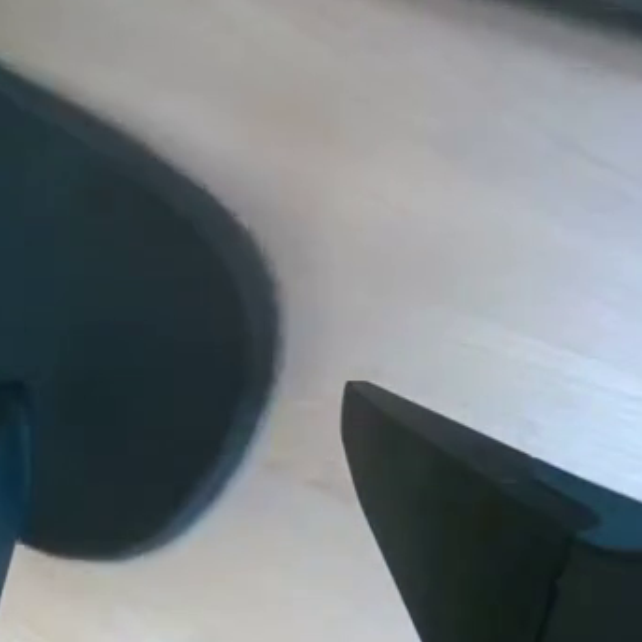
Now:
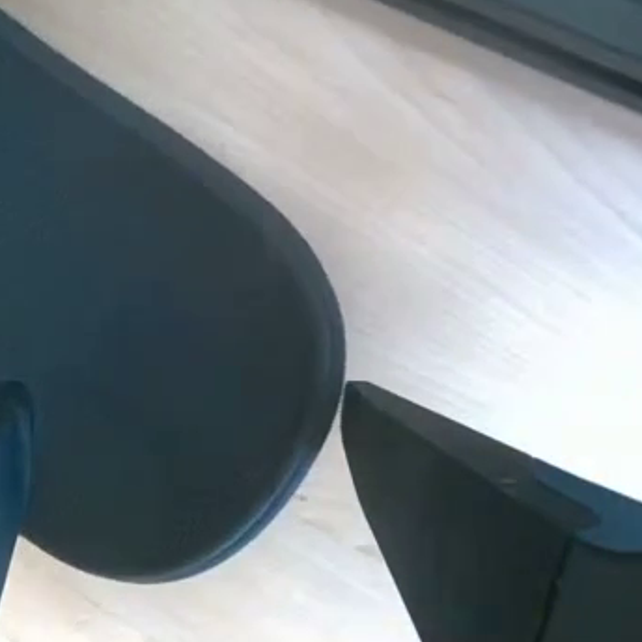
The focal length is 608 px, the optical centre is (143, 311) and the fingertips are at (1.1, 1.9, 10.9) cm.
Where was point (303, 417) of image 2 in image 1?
[244, 383]
